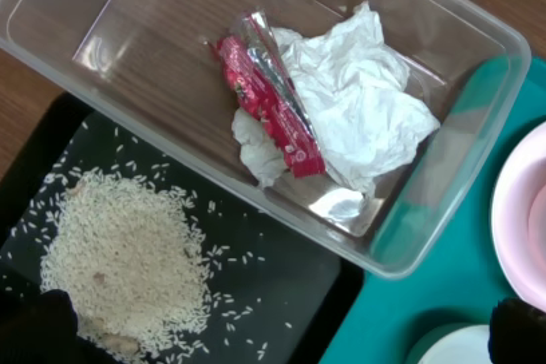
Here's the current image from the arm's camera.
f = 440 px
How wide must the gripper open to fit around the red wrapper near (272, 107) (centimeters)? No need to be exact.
4 centimeters wide.

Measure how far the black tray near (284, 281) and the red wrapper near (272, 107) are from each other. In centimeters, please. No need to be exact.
About 15 centimeters apart.

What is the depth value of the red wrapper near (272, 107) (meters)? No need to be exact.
The red wrapper near (272, 107) sits about 0.32 meters away.

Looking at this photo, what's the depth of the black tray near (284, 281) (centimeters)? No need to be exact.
Depth: 36 centimeters.

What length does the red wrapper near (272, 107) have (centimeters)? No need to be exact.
Around 12 centimeters long.

